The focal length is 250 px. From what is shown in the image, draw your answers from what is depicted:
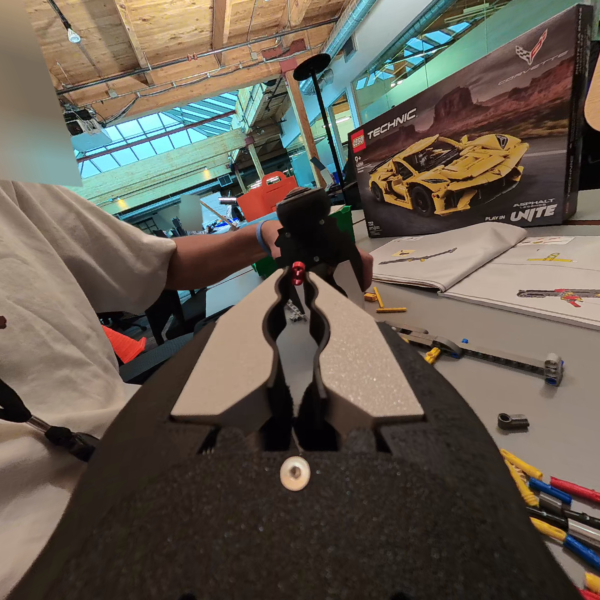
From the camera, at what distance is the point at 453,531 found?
4.2cm

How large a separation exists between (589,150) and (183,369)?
6.907 feet

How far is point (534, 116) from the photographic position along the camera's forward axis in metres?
0.358

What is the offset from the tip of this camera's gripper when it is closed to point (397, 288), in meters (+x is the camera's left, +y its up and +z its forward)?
(-0.153, 0.003, 0.240)

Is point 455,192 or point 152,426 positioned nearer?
point 152,426

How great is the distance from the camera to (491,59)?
0.366 m

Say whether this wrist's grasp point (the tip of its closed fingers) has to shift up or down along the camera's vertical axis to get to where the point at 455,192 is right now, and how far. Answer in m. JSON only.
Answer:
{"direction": "up", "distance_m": 0.190}

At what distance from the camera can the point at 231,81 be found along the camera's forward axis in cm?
441.2

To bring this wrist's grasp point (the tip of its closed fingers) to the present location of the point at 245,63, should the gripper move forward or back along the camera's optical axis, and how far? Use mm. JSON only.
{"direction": "forward", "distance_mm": 4106}

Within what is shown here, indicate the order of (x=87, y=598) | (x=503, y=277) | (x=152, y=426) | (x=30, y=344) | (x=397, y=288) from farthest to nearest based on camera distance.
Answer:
(x=397, y=288) → (x=503, y=277) → (x=30, y=344) → (x=152, y=426) → (x=87, y=598)

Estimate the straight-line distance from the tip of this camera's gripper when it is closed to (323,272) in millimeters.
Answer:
150

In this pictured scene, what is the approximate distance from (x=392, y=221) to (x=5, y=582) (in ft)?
2.333

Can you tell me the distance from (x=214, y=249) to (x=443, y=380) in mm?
360

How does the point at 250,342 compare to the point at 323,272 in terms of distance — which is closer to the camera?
the point at 250,342

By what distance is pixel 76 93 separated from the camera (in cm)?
366.5

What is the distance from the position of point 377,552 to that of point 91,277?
42.9 cm

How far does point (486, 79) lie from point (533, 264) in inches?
11.54

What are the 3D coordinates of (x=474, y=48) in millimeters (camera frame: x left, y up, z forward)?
(-2252, 3235, 3243)

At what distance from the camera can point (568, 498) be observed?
12.7 centimetres

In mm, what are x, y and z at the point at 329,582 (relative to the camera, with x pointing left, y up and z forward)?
(-4, -42, 38)

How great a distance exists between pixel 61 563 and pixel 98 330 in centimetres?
35.4

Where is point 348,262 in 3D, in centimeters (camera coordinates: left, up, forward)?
(-5.5, 4.3, 28.5)

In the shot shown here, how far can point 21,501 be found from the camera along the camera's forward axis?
0.572ft

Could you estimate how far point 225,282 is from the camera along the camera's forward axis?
83.8 cm

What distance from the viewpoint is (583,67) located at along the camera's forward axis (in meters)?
0.327

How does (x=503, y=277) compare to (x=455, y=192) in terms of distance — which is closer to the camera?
(x=503, y=277)

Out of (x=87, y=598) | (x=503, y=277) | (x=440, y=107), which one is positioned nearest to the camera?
(x=87, y=598)
